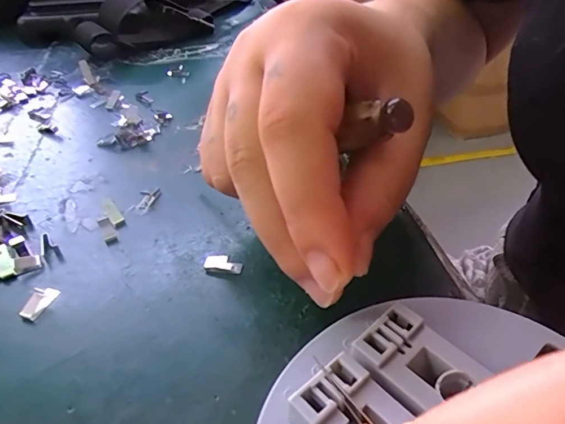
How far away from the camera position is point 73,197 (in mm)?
218

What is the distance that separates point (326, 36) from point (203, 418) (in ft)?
0.382

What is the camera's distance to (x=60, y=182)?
228 mm

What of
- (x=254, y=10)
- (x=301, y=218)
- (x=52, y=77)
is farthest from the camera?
(x=254, y=10)

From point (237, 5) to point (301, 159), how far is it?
37.6 centimetres

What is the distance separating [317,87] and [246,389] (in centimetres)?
9.2

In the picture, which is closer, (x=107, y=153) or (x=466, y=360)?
(x=466, y=360)

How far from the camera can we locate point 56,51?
37.2 centimetres

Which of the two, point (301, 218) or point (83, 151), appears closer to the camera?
point (301, 218)

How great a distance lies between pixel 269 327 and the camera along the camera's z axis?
6.21 inches

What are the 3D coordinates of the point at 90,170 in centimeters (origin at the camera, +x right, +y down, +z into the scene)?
(-10.1, -2.2, 23.7)

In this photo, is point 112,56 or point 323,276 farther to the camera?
point 112,56

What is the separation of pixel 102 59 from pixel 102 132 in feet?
0.379

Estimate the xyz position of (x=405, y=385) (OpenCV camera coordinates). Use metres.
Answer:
(0.032, 0.045, 0.116)

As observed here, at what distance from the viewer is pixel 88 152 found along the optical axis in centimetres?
25.1

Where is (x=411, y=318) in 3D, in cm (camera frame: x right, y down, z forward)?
(3.7, 3.1, 13.0)

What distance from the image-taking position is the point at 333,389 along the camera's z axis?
11.4cm

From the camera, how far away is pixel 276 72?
121mm

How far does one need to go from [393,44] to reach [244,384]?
0.390 feet

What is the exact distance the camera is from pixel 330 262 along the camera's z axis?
4.57 inches

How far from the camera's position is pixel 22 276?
0.180 meters

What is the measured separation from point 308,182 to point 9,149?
0.218 meters

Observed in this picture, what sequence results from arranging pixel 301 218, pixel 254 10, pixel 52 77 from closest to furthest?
pixel 301 218
pixel 52 77
pixel 254 10
